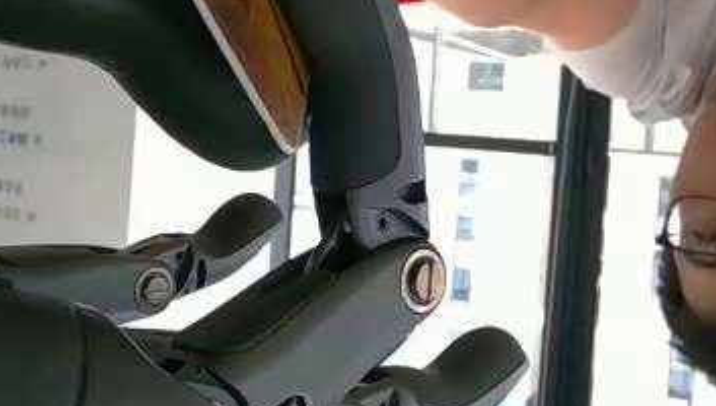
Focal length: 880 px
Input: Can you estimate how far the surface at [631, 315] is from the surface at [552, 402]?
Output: 0.44m
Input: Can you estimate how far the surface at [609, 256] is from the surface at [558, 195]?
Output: 0.30m
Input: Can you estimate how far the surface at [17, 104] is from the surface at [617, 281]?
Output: 2.32m
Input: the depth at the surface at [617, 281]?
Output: 3.32m
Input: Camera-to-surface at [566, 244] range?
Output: 3.30m
